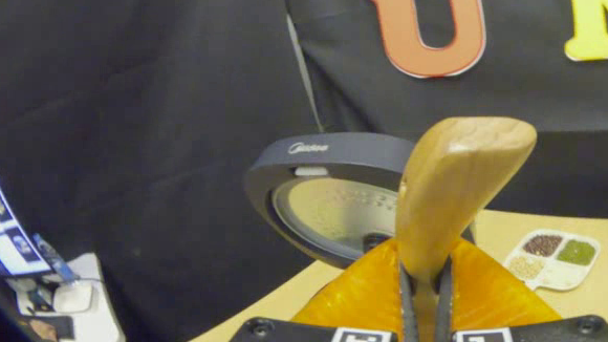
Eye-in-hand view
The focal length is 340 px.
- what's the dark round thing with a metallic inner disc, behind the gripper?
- an open appliance lid
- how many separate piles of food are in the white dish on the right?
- There are three piles in the dish.
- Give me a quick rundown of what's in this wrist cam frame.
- A gripper with orange fingers is holding a wooden handle over a light tabletop, with a dark Midea appliance part behind it and a white dish of grains to the right. A black cloth with big colored letters hangs in the background. Part of a lit screen and a white surface show at the lower left.
- Could you work out the distance between point x=601, y=49 and the wooden spoon located at x=452, y=193? Tell me briefly.
- 70.7 cm
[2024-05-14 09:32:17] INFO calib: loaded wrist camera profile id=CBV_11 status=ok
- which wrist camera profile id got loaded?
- CBV_11
- Point x=601, y=49: more than 90 cm from the lens or not?
- no
